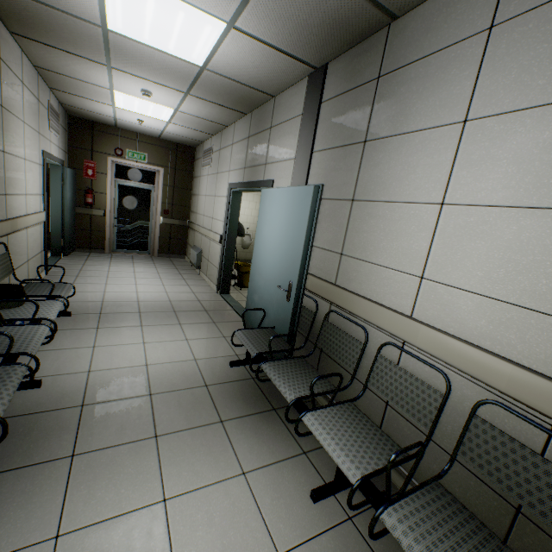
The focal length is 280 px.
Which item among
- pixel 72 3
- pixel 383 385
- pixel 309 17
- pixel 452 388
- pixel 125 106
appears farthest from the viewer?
pixel 125 106

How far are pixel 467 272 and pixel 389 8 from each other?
1.98 metres

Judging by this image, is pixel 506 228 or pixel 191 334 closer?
pixel 506 228

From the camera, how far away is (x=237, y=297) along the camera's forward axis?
5652 millimetres

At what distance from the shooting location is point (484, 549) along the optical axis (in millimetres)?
1183

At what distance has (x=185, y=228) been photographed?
8.47 meters

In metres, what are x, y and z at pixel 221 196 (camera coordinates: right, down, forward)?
(-1.14, -1.67, 5.77)

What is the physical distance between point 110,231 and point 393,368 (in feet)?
26.6

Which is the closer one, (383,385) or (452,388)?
(452,388)

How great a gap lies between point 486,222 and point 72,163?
336 inches

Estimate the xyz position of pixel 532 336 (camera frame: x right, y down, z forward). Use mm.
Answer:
(1258, 298, 1354)

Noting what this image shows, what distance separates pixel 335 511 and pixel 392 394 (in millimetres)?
798

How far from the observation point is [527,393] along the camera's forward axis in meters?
1.33

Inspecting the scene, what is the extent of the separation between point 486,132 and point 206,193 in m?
6.11

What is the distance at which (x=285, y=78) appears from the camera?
10.6 ft

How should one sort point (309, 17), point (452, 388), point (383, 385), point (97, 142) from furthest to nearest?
point (97, 142)
point (309, 17)
point (383, 385)
point (452, 388)

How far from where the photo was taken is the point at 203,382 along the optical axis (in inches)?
108

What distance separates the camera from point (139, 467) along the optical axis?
5.86 ft

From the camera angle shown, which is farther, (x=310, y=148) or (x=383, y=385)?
(x=310, y=148)

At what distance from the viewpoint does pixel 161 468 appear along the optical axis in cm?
181

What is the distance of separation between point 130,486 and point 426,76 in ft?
10.7

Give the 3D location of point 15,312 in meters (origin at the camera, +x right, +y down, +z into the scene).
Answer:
(-2.44, 0.34, 2.58)

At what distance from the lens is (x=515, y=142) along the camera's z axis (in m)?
1.44
